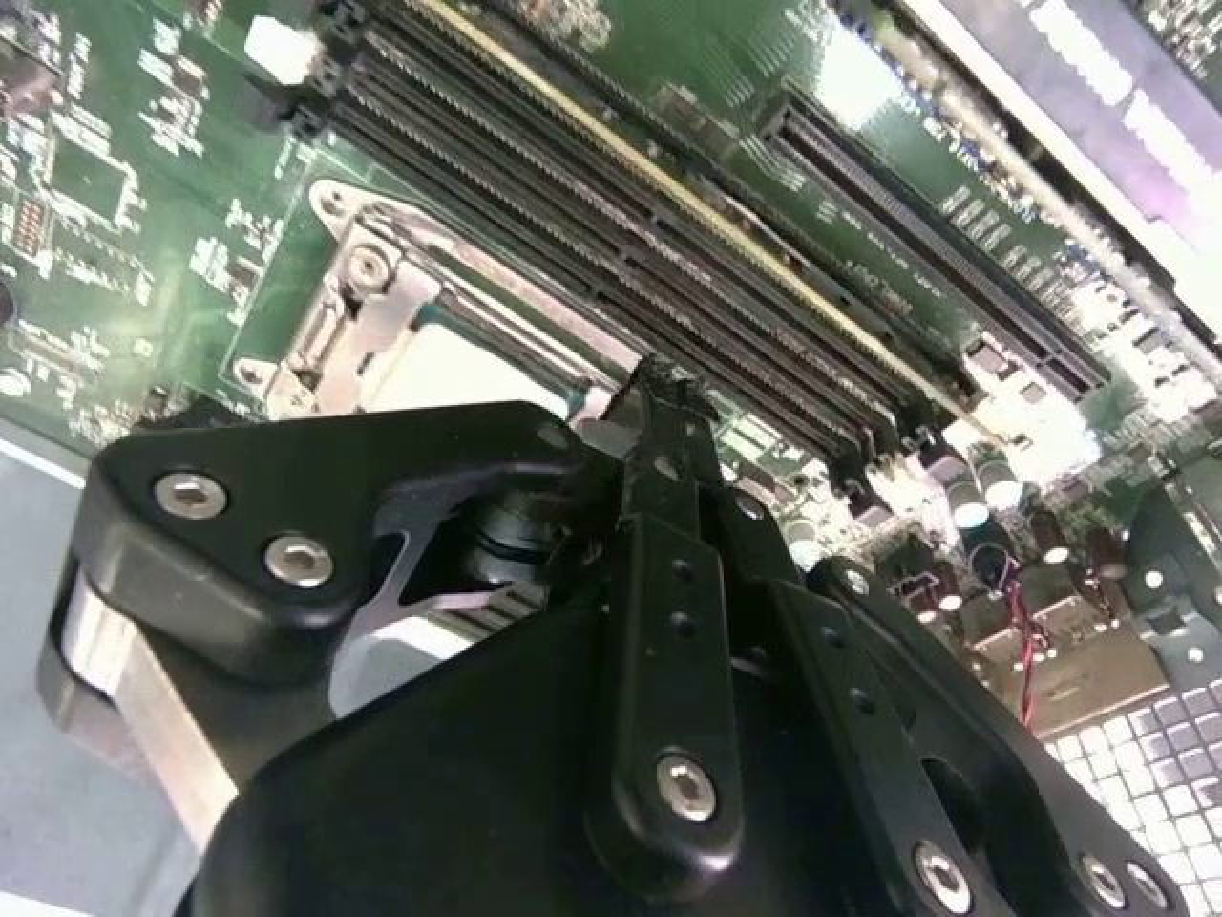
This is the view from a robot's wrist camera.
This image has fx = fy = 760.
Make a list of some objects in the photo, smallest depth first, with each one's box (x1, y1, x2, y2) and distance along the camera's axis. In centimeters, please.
- black RAM slot: [764, 92, 1109, 399], 12.7 cm
- black RAM slot: [349, 65, 890, 436], 14.6 cm
- black RAM slot: [369, 23, 905, 407], 15.5 cm
- black RAM slot: [332, 107, 850, 455], 15.7 cm
- green computer motherboard: [0, 0, 1214, 552], 16.6 cm
- cylindrical capacitor: [976, 449, 1022, 512], 17.6 cm
- red wire: [1008, 579, 1037, 726], 18.1 cm
- cylindrical capacitor: [945, 468, 989, 529], 18.1 cm
- cylindrical capacitor: [962, 518, 1016, 590], 18.3 cm
- cylindrical capacitor: [1027, 506, 1069, 564], 18.4 cm
- cylindrical capacitor: [1085, 525, 1128, 581], 18.7 cm
- cylindrical capacitor: [783, 518, 819, 569], 19.6 cm
- cylindrical capacitor: [930, 560, 964, 611], 19.6 cm
- cylindrical capacitor: [907, 590, 939, 625], 20.3 cm

